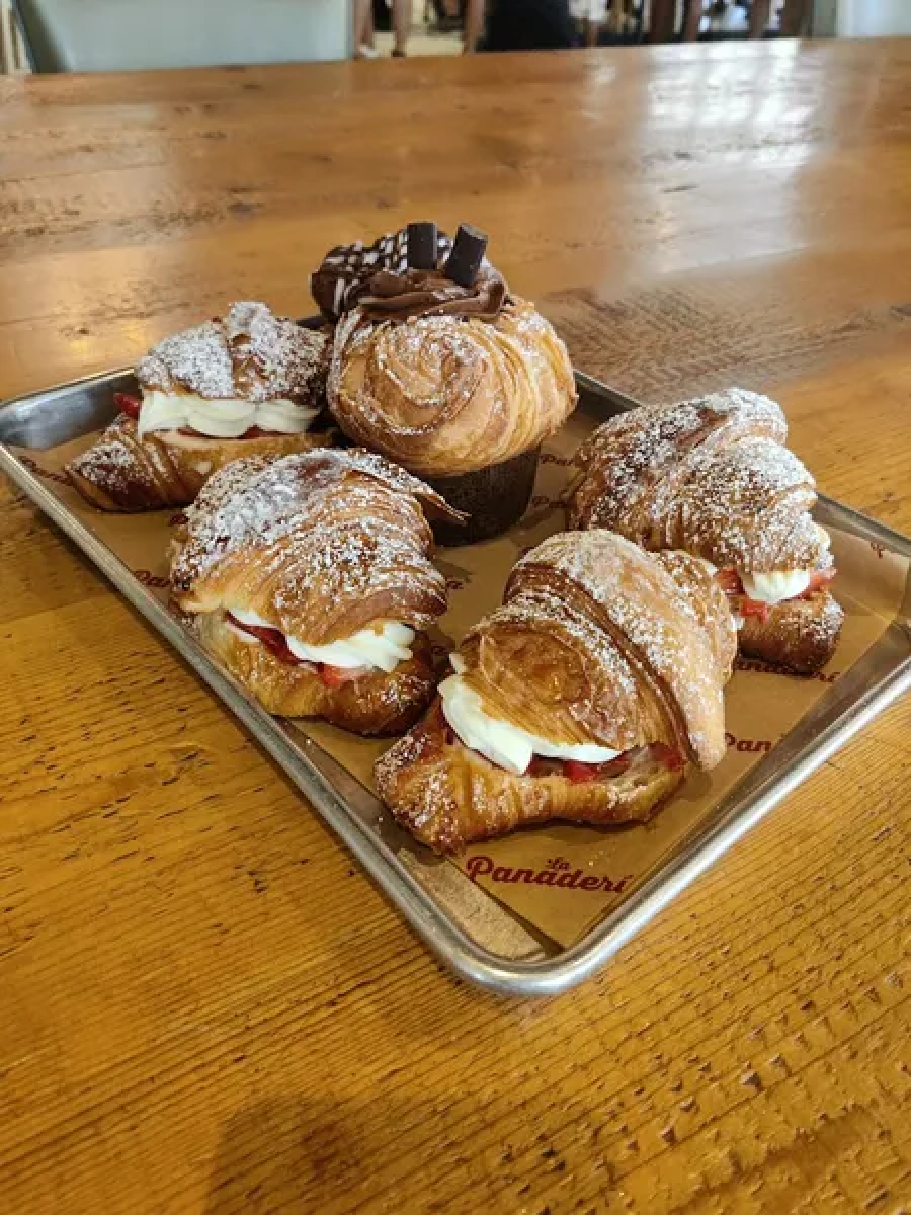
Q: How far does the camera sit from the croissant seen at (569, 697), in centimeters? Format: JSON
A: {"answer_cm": 53.8}
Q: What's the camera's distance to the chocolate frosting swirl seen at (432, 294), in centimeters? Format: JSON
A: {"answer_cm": 64.6}
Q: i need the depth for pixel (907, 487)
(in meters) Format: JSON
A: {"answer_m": 0.734}
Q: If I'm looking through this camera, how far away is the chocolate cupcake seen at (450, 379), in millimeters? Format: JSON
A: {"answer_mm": 634}
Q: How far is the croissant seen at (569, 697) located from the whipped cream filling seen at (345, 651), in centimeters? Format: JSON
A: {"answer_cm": 8.6}
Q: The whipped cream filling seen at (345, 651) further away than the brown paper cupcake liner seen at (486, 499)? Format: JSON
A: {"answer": false}
